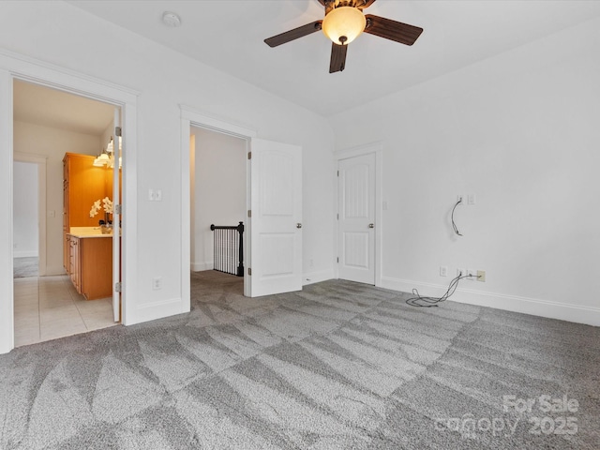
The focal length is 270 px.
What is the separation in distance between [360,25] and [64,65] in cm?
231

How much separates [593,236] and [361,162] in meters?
2.69

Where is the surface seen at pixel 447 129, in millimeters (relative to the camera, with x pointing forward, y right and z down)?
(3330, 1825, -1176)

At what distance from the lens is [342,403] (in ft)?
4.50

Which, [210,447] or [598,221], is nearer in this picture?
[210,447]

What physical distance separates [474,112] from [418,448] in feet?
11.0

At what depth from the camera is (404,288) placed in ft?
12.0

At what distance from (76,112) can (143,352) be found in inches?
171

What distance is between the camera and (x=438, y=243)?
134 inches

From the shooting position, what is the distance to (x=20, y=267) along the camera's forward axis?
564cm

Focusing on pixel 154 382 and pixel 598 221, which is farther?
pixel 598 221

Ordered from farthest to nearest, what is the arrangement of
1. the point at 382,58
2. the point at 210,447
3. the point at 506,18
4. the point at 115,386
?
the point at 382,58 > the point at 506,18 > the point at 115,386 > the point at 210,447

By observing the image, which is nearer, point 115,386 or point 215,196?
point 115,386

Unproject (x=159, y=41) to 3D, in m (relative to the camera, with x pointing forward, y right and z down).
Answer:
(2.61, -1.36, -1.77)

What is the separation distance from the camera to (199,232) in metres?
5.51

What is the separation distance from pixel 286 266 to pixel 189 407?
239cm

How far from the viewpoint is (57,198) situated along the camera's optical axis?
17.2ft

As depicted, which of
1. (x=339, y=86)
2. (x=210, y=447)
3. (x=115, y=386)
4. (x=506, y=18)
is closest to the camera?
(x=210, y=447)

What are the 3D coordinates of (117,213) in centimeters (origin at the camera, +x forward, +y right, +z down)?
(250, -169, -11)

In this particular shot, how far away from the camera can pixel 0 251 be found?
6.24ft

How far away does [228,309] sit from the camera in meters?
2.89

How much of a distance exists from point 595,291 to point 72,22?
5.07 meters

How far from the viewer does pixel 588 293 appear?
2490 mm
